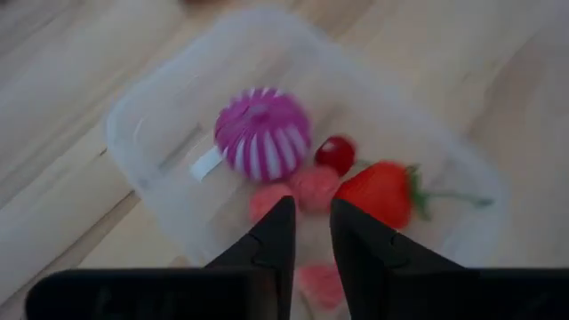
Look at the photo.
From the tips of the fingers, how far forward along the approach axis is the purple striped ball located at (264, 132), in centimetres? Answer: 4.8
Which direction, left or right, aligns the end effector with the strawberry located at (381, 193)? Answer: right
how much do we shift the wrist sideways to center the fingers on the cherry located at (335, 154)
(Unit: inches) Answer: 0.7 right
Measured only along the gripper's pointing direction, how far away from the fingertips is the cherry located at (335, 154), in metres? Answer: 0.061
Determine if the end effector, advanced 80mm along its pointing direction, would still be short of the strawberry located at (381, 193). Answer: no
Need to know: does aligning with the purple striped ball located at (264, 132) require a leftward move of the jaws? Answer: yes
